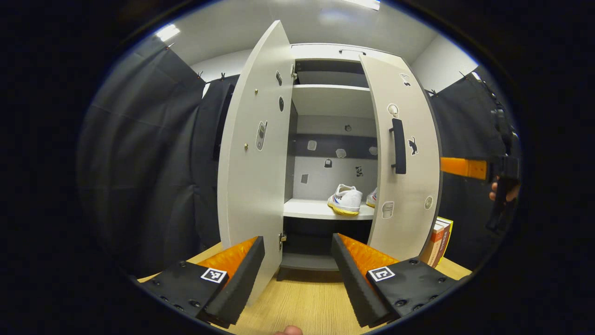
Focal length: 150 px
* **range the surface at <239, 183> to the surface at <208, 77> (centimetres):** 139.5
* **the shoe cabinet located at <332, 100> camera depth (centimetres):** 54.3
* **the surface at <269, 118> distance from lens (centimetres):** 27.1
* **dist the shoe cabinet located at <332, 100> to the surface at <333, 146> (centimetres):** 25.2
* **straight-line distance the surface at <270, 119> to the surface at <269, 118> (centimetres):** 0.7
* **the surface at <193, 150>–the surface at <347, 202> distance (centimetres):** 97.2
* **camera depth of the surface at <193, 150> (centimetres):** 81.2
